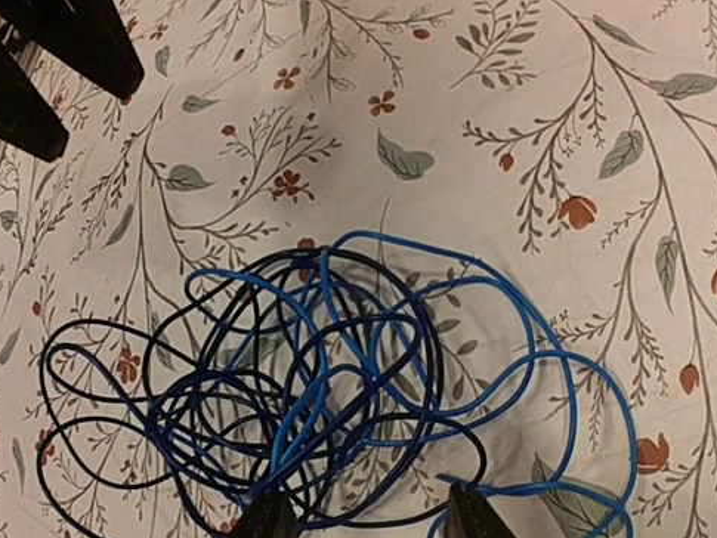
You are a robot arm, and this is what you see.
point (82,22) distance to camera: 5.1 in.
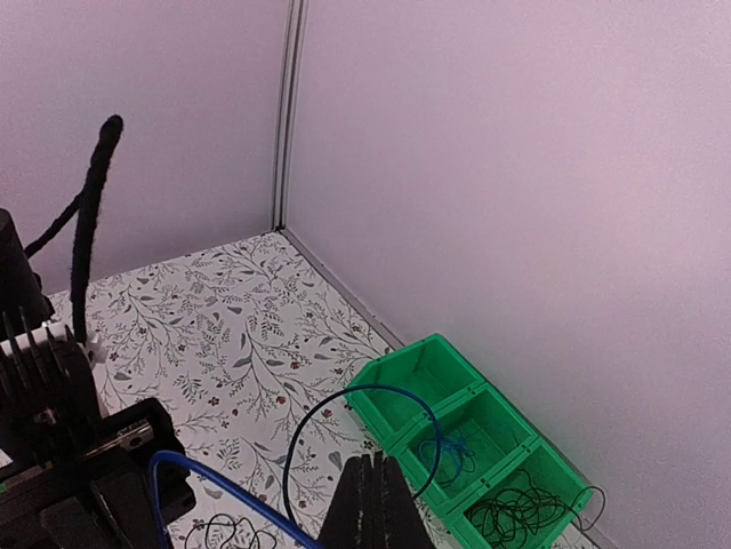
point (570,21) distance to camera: 13.0 in.
